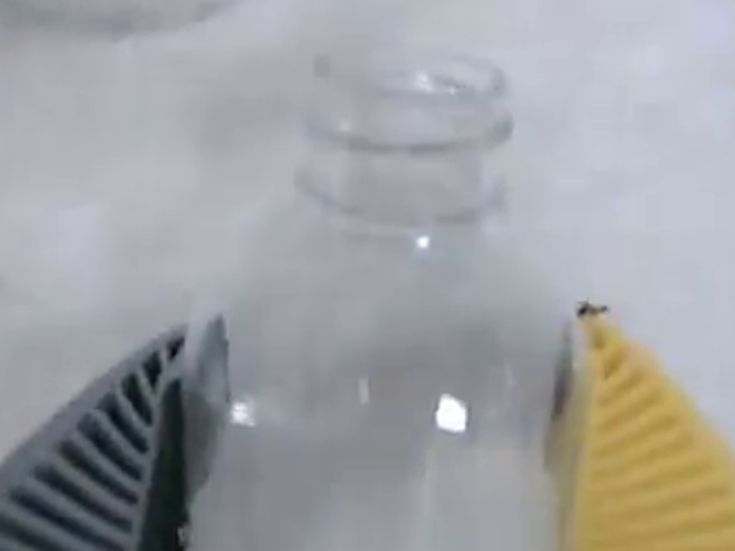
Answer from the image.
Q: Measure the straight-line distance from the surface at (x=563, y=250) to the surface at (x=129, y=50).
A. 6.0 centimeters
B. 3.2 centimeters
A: A
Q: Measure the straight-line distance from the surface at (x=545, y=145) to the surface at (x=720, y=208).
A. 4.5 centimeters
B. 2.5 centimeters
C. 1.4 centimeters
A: B
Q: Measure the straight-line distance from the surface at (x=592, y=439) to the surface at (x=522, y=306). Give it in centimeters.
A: 2.4 centimeters
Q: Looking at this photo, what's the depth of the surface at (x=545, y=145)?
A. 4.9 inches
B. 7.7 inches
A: A
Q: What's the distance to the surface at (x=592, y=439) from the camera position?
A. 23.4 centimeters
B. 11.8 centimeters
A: B
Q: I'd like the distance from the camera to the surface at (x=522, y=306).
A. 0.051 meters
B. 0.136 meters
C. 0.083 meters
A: B
